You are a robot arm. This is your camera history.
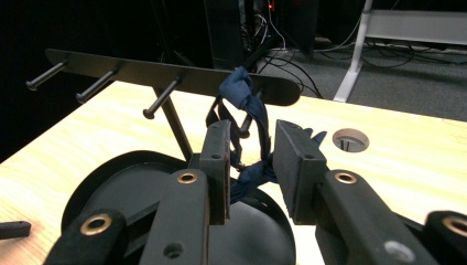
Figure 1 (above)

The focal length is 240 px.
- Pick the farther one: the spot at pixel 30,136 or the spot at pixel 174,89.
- The spot at pixel 30,136
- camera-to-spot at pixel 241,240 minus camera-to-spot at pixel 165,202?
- 207 mm
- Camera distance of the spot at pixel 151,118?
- 162 mm
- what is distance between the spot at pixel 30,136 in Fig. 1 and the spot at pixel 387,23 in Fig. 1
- 1795 mm
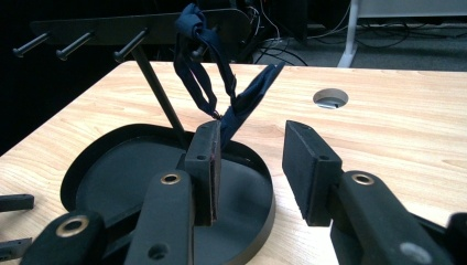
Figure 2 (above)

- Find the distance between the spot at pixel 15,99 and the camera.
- 859 mm
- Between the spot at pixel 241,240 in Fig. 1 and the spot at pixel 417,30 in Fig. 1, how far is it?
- 1565 mm
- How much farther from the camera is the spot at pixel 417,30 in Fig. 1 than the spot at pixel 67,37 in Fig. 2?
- 1039 mm
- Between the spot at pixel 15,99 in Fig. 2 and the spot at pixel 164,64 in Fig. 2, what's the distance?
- 683 mm
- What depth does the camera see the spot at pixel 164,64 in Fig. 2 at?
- 575 mm
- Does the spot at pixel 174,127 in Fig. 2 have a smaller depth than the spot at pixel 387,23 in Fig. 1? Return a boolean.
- True
